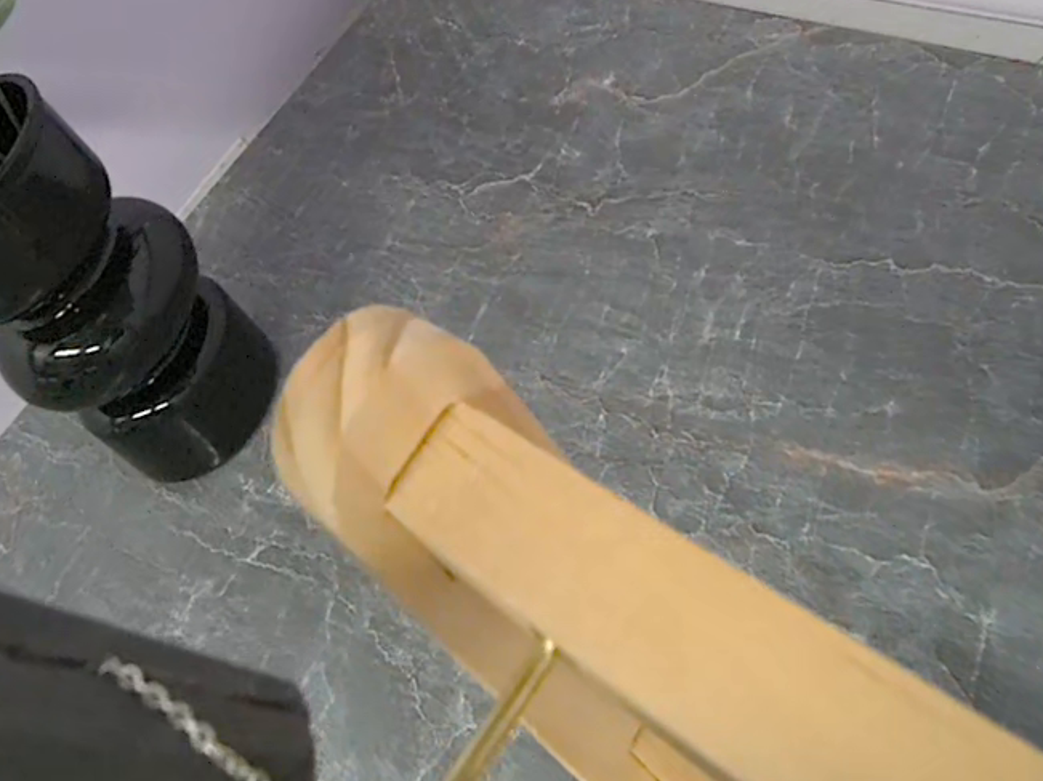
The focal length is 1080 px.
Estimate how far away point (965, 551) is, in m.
0.36
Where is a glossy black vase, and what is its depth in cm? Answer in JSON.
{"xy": [120, 343], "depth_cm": 47.1}
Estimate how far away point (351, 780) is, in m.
0.41
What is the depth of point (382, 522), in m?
0.12
